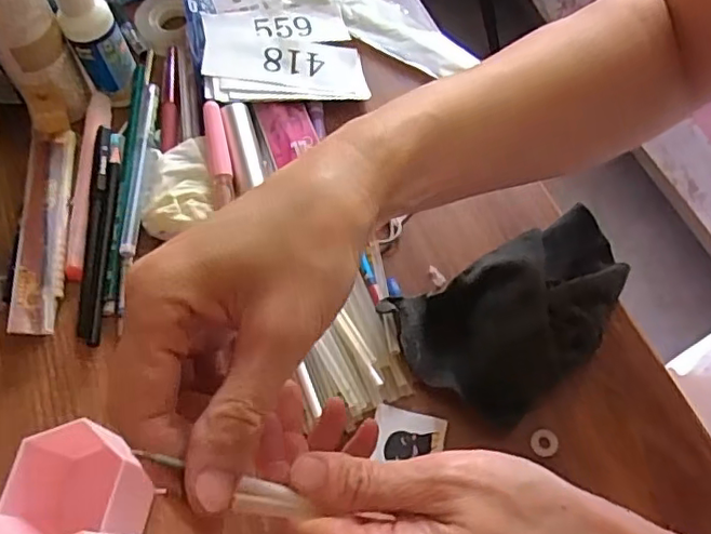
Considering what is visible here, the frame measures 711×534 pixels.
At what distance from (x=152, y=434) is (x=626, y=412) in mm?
260

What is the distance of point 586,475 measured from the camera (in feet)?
1.091

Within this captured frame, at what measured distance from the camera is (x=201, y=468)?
0.616 ft

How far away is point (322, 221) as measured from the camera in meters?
0.206

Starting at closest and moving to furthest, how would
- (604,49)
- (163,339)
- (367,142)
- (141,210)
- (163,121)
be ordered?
(163,339) < (367,142) < (604,49) < (141,210) < (163,121)

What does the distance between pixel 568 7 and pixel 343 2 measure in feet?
3.089

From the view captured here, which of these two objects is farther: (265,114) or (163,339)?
(265,114)

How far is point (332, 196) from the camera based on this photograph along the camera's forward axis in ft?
0.690

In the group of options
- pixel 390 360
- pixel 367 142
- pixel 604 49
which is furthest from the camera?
pixel 390 360

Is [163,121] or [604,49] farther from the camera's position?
[163,121]

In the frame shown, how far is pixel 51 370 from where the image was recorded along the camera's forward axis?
0.377 m

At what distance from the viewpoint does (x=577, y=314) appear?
35.4cm

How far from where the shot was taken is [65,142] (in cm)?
42.7

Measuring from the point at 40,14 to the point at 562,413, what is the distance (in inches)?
15.30

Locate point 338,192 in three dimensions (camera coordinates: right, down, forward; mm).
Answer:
(-6, -25, 212)

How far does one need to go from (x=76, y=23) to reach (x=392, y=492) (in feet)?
1.169

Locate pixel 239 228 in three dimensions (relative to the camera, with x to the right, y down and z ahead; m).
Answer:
(-0.038, -0.012, 0.202)

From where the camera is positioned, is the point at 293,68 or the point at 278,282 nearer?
the point at 278,282

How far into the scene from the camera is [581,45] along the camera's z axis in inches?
11.67

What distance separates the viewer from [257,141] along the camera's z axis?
428 mm

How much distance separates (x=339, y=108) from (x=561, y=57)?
7.32 inches

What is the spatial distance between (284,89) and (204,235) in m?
0.262

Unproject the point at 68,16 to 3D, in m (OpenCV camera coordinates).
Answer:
(-0.185, -0.161, 0.401)
